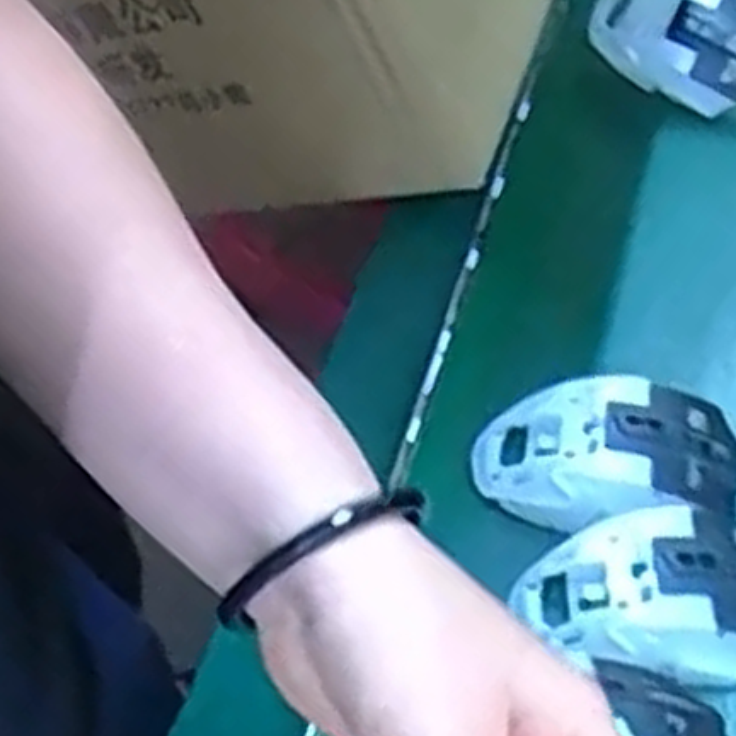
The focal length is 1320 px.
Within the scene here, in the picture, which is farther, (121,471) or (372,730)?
(121,471)

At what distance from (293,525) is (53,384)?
0.277 ft

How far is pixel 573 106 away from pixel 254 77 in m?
0.19

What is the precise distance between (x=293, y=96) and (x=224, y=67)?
0.04 meters

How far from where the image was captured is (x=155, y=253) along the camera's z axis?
37.0cm

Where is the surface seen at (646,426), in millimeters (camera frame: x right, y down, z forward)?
(121, 26, 571)

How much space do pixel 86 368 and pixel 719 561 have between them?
0.930 feet

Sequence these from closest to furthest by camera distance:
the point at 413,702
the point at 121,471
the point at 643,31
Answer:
the point at 413,702 < the point at 121,471 < the point at 643,31

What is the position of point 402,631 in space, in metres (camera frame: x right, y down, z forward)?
(0.009, 0.065, 0.335)

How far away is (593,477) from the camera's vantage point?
1.832ft

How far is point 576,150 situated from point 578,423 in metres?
0.23

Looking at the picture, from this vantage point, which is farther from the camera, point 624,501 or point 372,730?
point 624,501

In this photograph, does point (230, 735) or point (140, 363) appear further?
point (230, 735)

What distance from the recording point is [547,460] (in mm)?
568

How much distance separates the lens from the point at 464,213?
26.84 inches

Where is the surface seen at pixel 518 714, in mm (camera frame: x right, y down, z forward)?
(38, 87, 337)

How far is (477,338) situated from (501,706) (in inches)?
15.99

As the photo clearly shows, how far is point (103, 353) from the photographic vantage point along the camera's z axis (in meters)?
0.36

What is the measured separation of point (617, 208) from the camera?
707mm

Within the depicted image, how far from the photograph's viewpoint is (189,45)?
2.161ft

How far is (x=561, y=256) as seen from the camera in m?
0.72

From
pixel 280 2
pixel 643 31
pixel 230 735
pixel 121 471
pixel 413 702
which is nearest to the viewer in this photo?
pixel 413 702

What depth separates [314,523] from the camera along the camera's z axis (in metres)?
0.34
